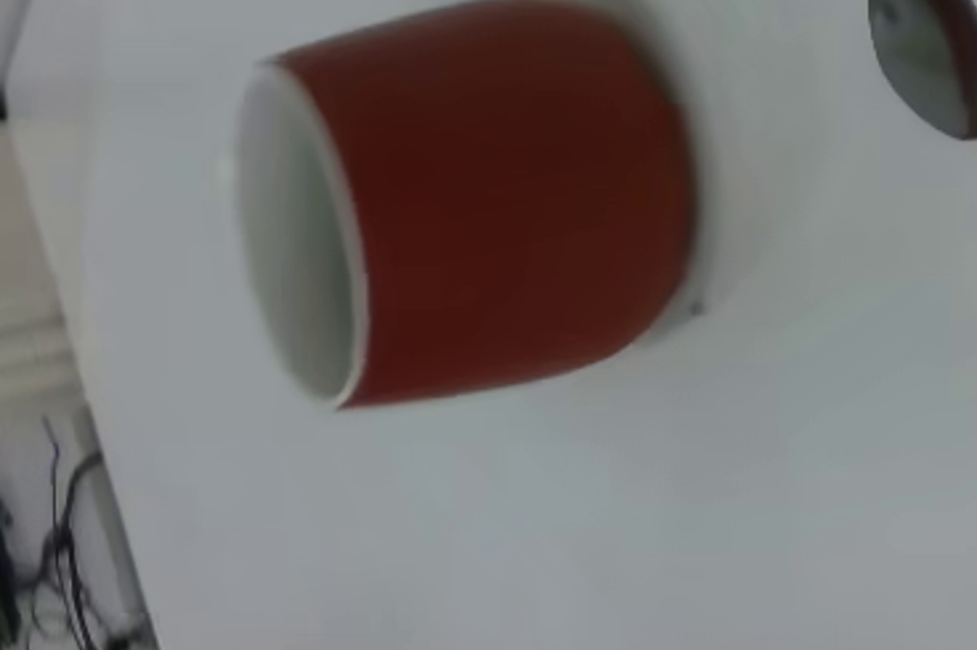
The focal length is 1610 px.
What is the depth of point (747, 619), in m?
0.402
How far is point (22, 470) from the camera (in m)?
1.581
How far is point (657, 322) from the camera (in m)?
0.407
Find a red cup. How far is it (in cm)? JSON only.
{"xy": [471, 189], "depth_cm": 34.2}
